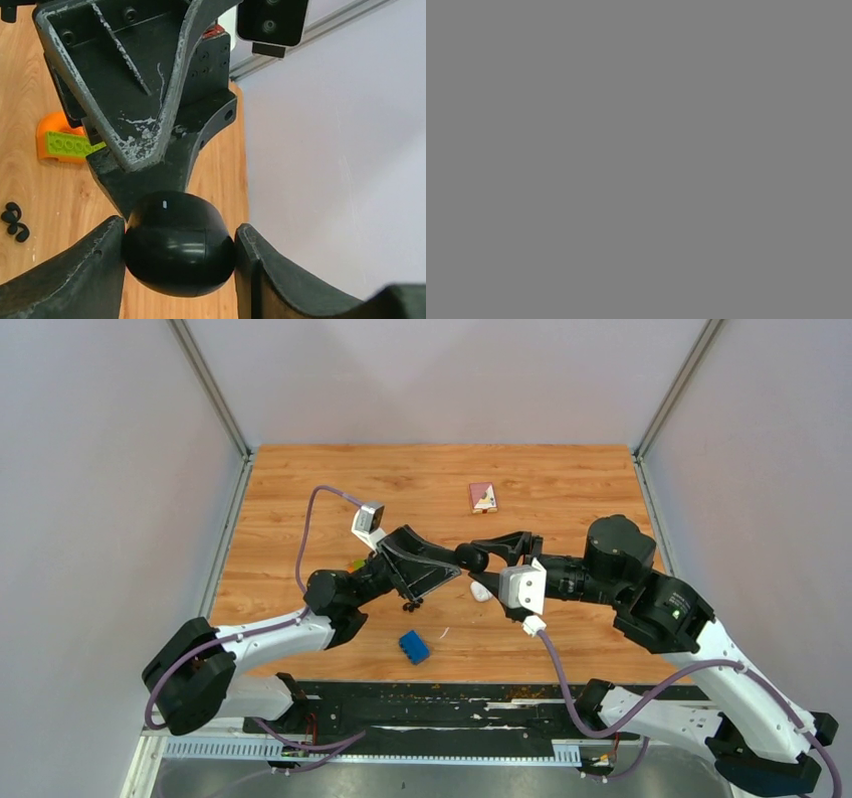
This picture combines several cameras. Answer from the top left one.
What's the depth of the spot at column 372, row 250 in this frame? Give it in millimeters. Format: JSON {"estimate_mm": 713}
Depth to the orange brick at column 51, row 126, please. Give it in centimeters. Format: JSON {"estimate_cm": 55.1}
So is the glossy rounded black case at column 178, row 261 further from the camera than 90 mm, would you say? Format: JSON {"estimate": true}
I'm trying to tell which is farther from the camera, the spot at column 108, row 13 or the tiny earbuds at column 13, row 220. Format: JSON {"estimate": "tiny earbuds at column 13, row 220"}
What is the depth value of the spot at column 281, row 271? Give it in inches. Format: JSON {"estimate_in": 3.7}
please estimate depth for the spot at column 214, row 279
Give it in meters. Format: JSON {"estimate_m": 0.125}
